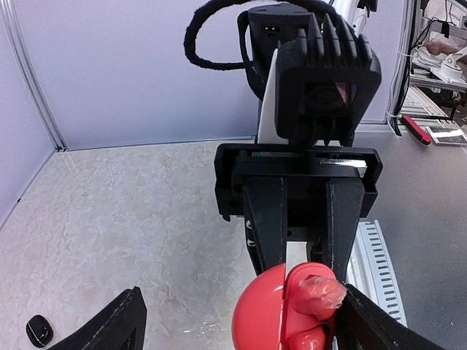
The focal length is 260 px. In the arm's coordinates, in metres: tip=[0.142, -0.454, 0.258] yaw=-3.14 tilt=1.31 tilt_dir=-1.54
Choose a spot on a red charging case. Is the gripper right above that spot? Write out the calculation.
Red charging case: at (265, 322)
Going straight down, the gripper lands at: (237, 303)
Offset right in the image ≈ 0.010 m
Offset up in the image ≈ -0.013 m
Image right, in the arm's axes = (cos(yaw), sin(yaw)) = (cos(-3.14), sin(-3.14)) = (-1.000, -0.002)
Image up, in the arm's axes = (-sin(yaw), cos(yaw)) = (0.002, -1.000)
Move = offset right × image right + offset up × image up = 0.010 × (-1.000, -0.002) + (-0.013) × (0.002, -1.000) = (-0.010, 0.013) m
Goal = tip + move = (0.142, -0.454) + (-0.010, 0.013) = (0.132, -0.441) m
Distance to move = √((-0.010)² + 0.013²) = 0.016 m
Lined up (within 0.02 m)? 0.016 < 0.02, so yes
